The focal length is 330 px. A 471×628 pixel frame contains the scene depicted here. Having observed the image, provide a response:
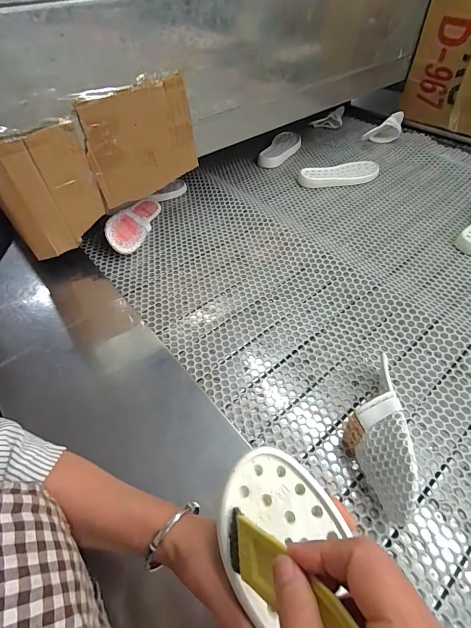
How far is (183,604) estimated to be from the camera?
1.178 feet

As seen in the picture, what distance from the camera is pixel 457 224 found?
800 millimetres

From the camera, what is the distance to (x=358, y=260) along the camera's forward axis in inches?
28.26

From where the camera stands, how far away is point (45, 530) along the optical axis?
231 mm

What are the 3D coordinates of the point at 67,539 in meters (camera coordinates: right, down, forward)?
(-0.126, 0.169, 0.249)

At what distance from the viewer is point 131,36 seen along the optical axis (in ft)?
1.818

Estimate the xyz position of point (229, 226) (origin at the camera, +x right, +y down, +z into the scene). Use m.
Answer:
(-0.016, -0.225, 0.845)

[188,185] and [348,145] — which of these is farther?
[348,145]

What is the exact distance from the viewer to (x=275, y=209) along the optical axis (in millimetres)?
879

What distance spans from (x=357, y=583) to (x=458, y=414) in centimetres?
44.1

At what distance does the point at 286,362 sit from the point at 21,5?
0.645 metres

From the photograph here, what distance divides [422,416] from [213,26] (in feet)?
2.605

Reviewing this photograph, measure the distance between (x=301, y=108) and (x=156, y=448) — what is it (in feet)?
3.052

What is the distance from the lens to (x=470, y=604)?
355 mm

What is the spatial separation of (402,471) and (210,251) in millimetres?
585

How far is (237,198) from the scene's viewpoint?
91.5 cm

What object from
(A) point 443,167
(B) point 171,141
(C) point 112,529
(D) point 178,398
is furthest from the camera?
(A) point 443,167

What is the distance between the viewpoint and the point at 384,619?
0.445 feet

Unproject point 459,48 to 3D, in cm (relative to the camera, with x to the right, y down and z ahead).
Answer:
(65.9, -78.4, 96.3)

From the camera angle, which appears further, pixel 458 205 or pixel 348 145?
pixel 348 145

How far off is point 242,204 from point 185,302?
382mm

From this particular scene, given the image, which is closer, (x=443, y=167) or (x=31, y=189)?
(x=31, y=189)

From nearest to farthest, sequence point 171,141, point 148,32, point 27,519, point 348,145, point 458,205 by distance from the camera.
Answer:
point 27,519 → point 148,32 → point 171,141 → point 458,205 → point 348,145
